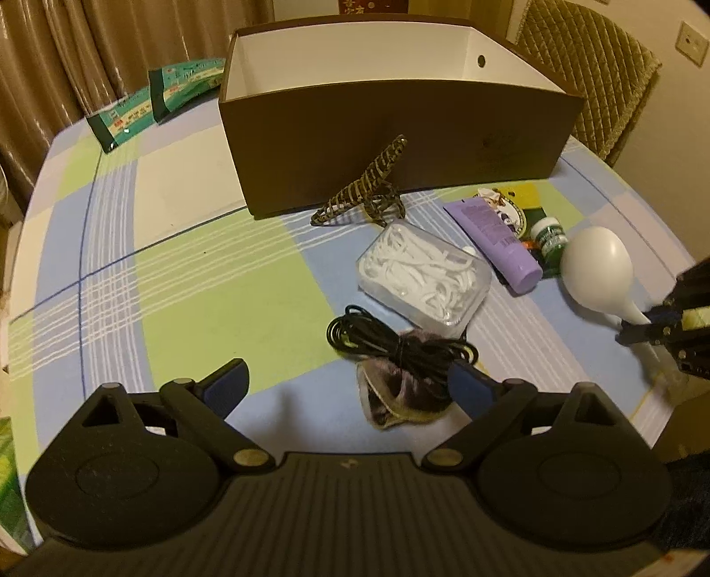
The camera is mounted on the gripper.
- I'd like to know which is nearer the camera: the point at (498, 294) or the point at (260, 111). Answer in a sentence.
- That would be the point at (260, 111).
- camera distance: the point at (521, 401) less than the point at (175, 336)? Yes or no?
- yes
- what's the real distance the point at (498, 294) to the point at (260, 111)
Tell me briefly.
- roughly 223 mm
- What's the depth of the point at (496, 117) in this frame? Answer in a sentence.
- The depth is 241 mm.
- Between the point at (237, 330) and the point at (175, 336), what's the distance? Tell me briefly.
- roughly 52 mm
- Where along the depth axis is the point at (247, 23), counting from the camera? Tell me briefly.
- 1037 mm or so.
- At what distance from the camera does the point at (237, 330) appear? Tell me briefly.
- 230 mm or so.
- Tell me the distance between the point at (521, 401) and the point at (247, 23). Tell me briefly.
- Just about 1558 mm.
